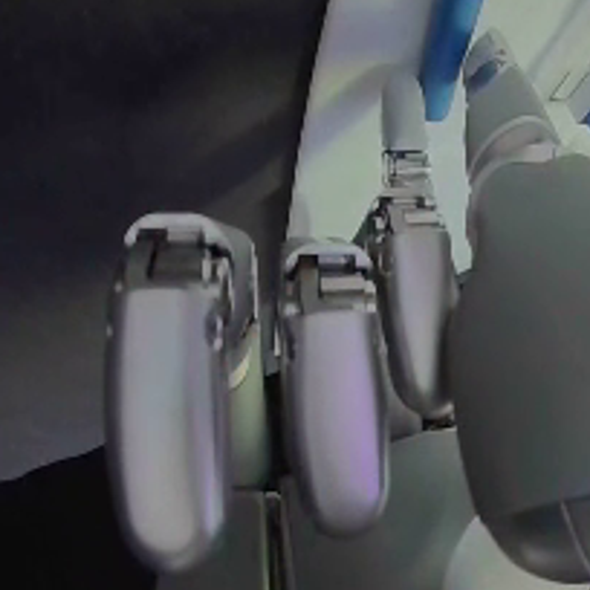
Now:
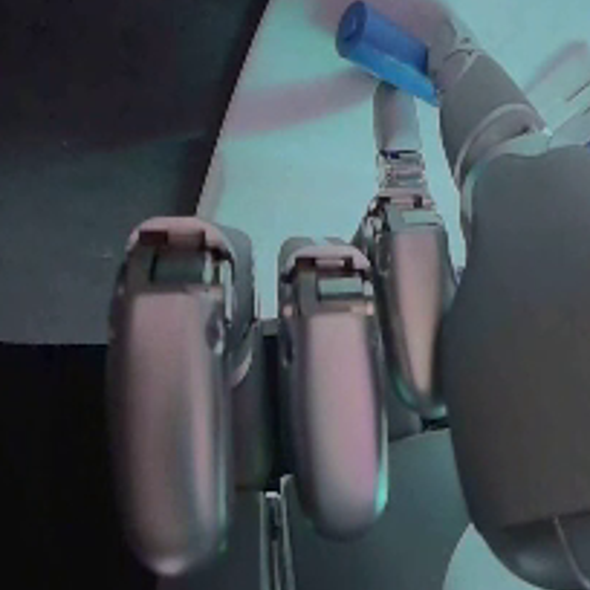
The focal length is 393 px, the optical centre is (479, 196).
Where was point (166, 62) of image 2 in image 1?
[234, 144]
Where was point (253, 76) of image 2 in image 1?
[316, 124]
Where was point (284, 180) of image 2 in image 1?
[360, 198]
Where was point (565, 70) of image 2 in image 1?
[589, 5]
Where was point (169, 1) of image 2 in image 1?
[226, 93]
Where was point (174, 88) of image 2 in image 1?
[247, 162]
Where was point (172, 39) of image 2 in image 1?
[236, 123]
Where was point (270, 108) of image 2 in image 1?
[336, 144]
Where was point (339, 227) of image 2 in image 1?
hidden
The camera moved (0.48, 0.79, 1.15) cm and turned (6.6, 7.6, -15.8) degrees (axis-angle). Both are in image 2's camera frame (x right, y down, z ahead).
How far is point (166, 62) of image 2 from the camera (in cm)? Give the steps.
Match in image 1: (234, 144)
Lens distortion: too large to triangulate
Estimated depth: about 9.4 cm
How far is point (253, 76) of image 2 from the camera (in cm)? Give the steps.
Match in image 1: (316, 124)
Lens distortion: too large to triangulate
Estimated depth: about 11.0 cm
